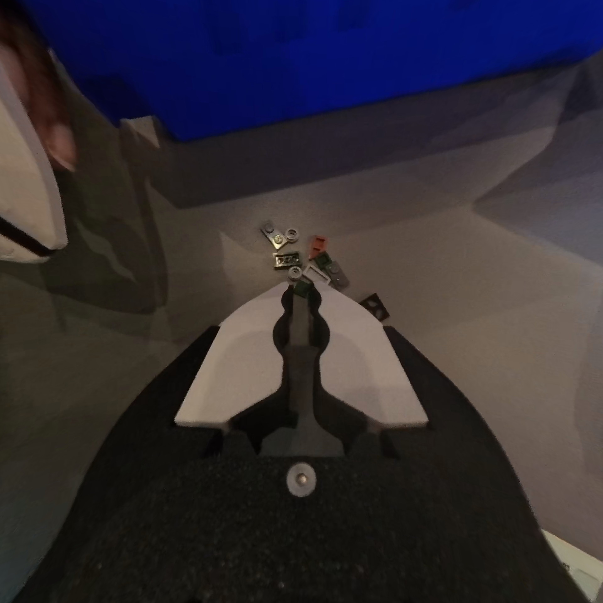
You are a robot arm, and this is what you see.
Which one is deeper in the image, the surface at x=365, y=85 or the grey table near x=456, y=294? The grey table near x=456, y=294
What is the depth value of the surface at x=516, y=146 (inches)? Approximately 6.3 in
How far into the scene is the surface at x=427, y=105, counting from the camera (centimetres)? Approximately 15.6 cm
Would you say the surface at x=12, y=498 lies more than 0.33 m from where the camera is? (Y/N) N
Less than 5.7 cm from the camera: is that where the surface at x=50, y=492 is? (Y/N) N
